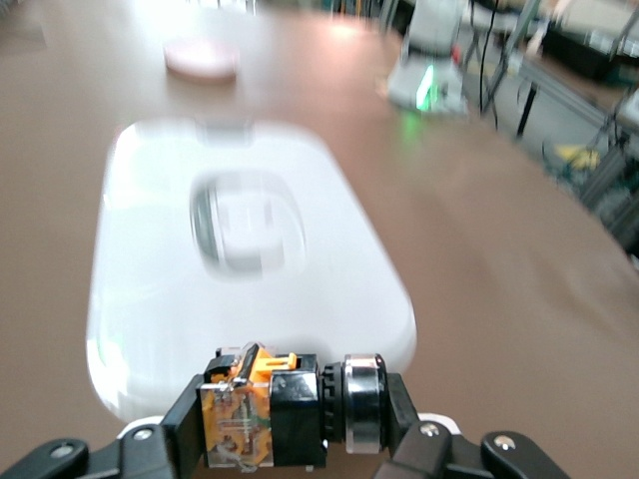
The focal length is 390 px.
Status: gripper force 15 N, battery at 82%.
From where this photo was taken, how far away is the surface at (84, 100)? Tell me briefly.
The depth at the surface at (84, 100) is 75.3 cm.

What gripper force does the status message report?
15 N

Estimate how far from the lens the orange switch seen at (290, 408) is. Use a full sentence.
The z-distance from the camera to the orange switch seen at (290, 408) is 13.2 cm.

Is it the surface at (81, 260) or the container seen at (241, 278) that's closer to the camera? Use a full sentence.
Comparing the surface at (81, 260) and the container seen at (241, 278), the smaller distance from the camera belongs to the container seen at (241, 278).

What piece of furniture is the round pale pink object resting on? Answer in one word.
Table

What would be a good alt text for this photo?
A black gripper holds a small part with clear and orange plastic in front of a white, rounded box on a brown table.

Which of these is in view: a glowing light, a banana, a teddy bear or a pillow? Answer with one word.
Light

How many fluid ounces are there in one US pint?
16 fluid ounces

